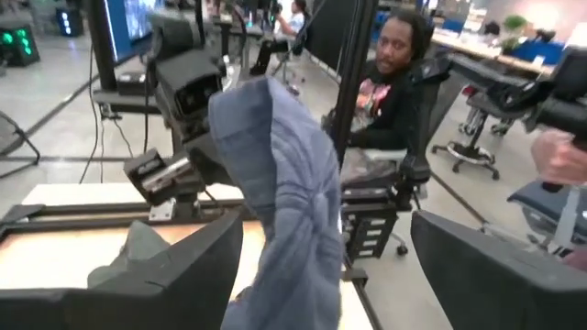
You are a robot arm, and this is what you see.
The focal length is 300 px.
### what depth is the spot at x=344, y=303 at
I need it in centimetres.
60.7 centimetres

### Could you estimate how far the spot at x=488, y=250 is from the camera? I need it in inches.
2.8 inches

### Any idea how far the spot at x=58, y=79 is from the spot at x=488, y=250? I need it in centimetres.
502.8 centimetres

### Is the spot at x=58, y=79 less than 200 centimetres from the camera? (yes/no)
no

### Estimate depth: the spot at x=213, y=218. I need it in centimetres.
76.2 centimetres

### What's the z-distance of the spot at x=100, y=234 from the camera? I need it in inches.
26.6 inches

